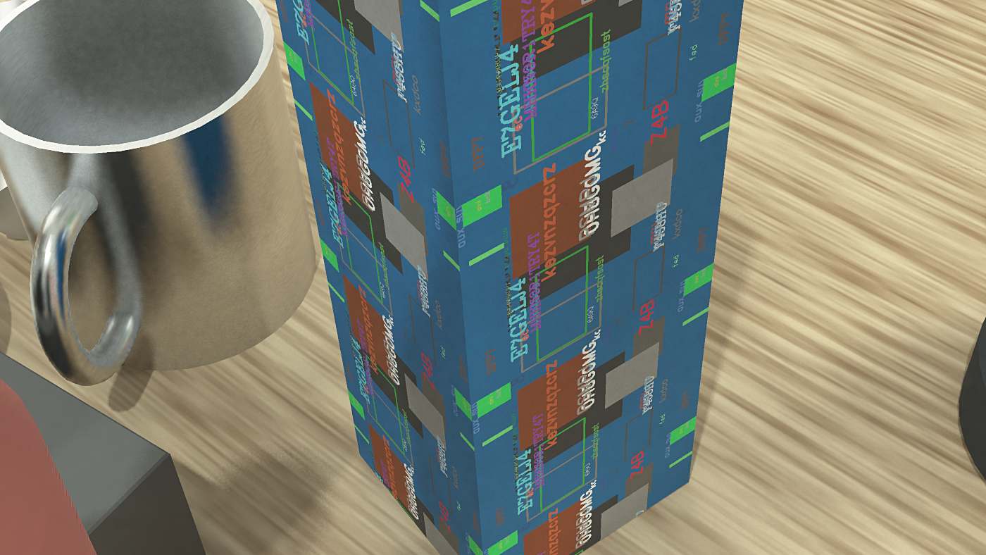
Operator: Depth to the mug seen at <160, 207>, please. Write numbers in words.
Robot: three hundred ninety-five millimetres
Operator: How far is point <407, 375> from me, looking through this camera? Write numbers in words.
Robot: three hundred forty-two millimetres
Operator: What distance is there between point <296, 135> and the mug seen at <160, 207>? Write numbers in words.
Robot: one hundred thirty-three millimetres
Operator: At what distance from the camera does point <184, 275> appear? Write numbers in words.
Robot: four hundred seventeen millimetres
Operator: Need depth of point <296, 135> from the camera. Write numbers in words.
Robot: five hundred twenty-three millimetres
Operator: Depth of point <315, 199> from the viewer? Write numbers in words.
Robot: three hundred thirty-nine millimetres
